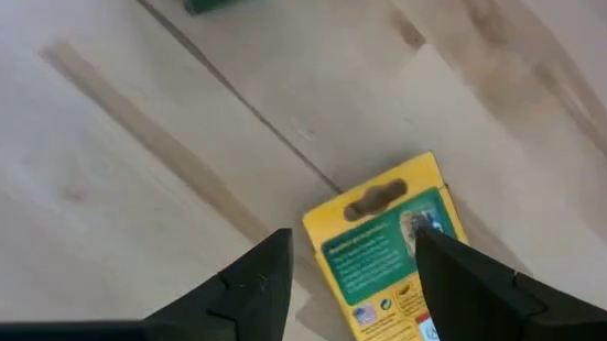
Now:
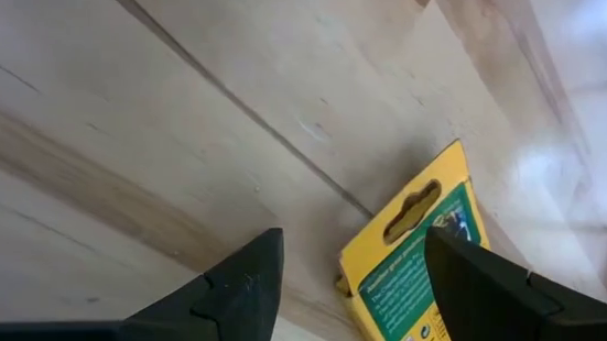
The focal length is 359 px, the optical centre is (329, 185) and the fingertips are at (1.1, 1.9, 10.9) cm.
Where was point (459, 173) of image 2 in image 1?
[431, 179]
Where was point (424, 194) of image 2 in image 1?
[388, 188]
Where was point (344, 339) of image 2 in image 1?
[313, 285]
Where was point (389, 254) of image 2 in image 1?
[350, 228]
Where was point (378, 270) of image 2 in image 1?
[339, 238]
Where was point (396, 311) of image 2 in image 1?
[356, 277]
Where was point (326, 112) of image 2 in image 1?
[319, 122]
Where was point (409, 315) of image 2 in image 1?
[370, 284]
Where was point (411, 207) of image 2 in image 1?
[374, 196]
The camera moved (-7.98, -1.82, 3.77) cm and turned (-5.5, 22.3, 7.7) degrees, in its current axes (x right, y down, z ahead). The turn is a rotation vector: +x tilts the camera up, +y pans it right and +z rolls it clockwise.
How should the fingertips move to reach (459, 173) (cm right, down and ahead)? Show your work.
Match in image 1: (431, 179)
Lens distortion: small
Without the rotation = (431, 179) rotated by (5.5, -22.3, -7.7) degrees = (285, 141)
Parallax in x = 285 - 459 = -174 px
Pixels from centre = 285 - 329 = -44 px
Depth = (focal length · move right - pixels from centre · move ahead) / parallax = (359 · (-7.98) - (-44) · 3.77) / (-174) = (-2864.82 - (-165.88)) / (-174) = -2698.94 / (-174) = 15.5 cm
Right of the camera = (x - centre x) · depth / focal length = (459 - 329) · 15.5 / 359 = 5.6 cm
Down from the camera = (y - centre y) · depth / focal length = (173 - 185) · 15.5 / 359 = -0.5 cm
From the fingertips = (right, down, depth) - fingertips = (5.6, -0.5, 15.5) - (1.1, 1.9, 10.9) = (4.5, -2.4, 4.6) cm
Between the fingers? no
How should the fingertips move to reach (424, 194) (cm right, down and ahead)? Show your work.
Match in image 1: (388, 188)
Lens distortion: small
Without the rotation = (388, 188) rotated by (5.5, -22.3, -7.7) degrees = (244, 154)
Parallax in x = 244 - 424 = -180 px
Pixels from centre = 244 - 329 = -85 px
Depth = (focal length · move right - pixels from centre · move ahead) / parallax = (359 · (-7.98) - (-85) · 3.77) / (-180) = (-2864.82 - (-320.45)) / (-180) = -2544.37 / (-180) = 14.1 cm
Right of the camera = (x - centre x) · depth / focal length = (424 - 329) · 14.1 / 359 = 3.7 cm
Down from the camera = (y - centre y) · depth / focal length = (194 - 185) · 14.1 / 359 = 0.4 cm
From the fingertips = (right, down, depth) - fingertips = (3.7, 0.4, 14.1) - (1.1, 1.9, 10.9) = (2.6, -1.5, 3.2) cm
Between the fingers? no
